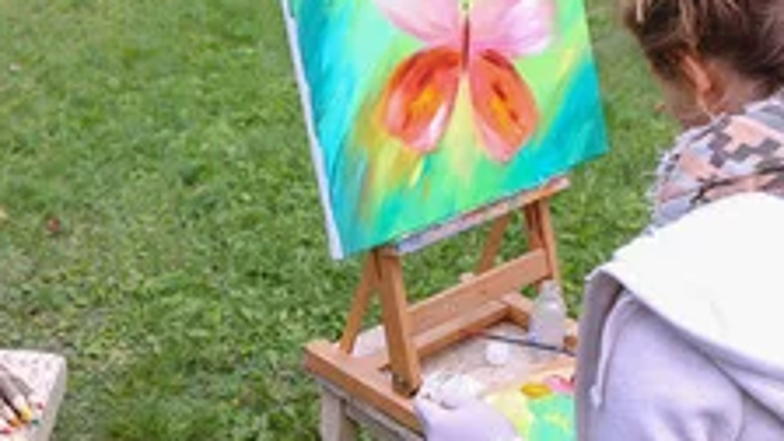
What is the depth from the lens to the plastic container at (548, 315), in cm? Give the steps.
Edges: (555, 280), (545, 348)
Actual size across the view ≈ 12.2 cm
Apparent size = √((555 − 545)² + (348 − 280)²) = 69 px
Focal length ≈ 1430 px
Distance = focal length × actual size / apparent size = 1430 × 12.2 / 69 = 252.8 cm
